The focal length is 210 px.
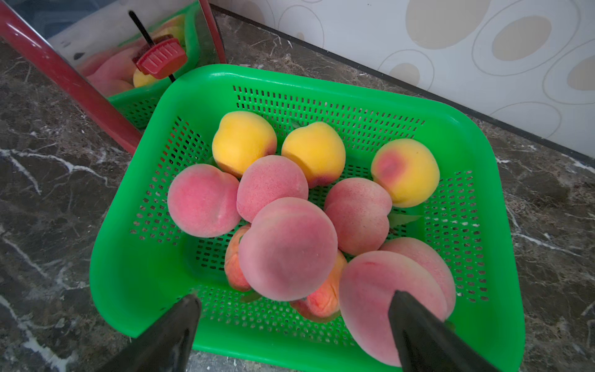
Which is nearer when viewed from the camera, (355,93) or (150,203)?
(150,203)

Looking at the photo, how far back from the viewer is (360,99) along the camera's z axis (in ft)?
0.81

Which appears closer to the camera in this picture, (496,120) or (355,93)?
(355,93)

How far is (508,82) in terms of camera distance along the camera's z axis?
1.129ft

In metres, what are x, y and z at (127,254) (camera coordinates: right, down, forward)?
(-0.158, 0.061, 0.194)

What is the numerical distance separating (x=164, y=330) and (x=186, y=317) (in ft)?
0.05

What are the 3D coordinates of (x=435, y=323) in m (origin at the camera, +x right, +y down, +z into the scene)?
(0.049, 0.045, 0.072)

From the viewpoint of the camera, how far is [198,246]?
0.894 ft

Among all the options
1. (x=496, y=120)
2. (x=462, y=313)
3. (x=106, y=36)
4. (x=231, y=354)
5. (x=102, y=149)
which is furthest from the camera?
(x=496, y=120)

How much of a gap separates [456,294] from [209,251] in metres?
0.29

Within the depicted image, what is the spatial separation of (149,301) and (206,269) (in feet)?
0.26

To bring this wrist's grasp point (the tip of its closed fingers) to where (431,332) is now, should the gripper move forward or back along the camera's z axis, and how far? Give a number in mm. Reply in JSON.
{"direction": "back", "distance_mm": 26}

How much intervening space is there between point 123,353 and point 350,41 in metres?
0.48

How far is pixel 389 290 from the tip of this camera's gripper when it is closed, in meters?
0.08

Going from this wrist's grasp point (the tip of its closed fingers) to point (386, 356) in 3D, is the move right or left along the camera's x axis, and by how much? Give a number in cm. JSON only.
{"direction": "right", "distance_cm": 6.1}

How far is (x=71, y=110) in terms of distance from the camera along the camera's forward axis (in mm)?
332

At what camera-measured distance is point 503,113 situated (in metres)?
0.38

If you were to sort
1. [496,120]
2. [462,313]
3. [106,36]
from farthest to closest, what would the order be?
[496,120], [462,313], [106,36]

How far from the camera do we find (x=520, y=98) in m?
0.35

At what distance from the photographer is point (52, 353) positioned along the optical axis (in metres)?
0.23

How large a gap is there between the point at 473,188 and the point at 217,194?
0.28 meters

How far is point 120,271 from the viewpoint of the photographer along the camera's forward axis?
18.4cm

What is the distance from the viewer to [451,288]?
20.2 cm

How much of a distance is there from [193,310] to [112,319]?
13.2cm

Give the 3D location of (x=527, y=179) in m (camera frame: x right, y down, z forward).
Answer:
(0.372, -0.007, 0.334)

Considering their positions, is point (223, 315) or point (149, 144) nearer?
point (223, 315)

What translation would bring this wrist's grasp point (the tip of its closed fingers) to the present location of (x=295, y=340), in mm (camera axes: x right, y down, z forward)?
(-2, 68, 74)
